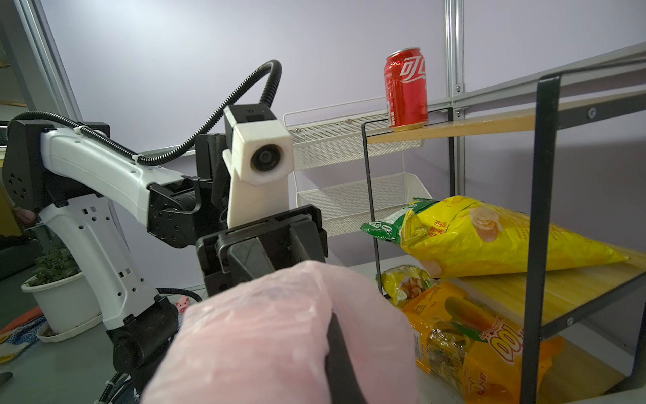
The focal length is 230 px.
Operator: From this vantage point, how far off is the point at [578, 105]? Round it. Say it as you would aloud.
Robot: Sixteen centimetres.
Operator: From this vantage point, how far off is the point at [165, 16]? Round it. Say it as you would aloud.
Robot: Fifty-seven centimetres.
Operator: From this vantage point, how far off is the point at [309, 45]? Round it. Say it as you would aloud.
Robot: Sixty centimetres.
Operator: From this vantage point, how far off is the point at [433, 229]? Round it. Say it as you would aloud.
Robot: Thirty-three centimetres.
Operator: From this vantage point, how far off is the point at [237, 164]? Round it. Say it as you would aloud.
Robot: Fourteen centimetres.
Operator: From this vantage point, how far off is the point at [304, 253]? Round it. Say it as you would aloud.
Robot: Sixteen centimetres.
Operator: The point at [112, 25] — depth? Round it. Say it as you would aloud.
Robot: Fifty-seven centimetres.
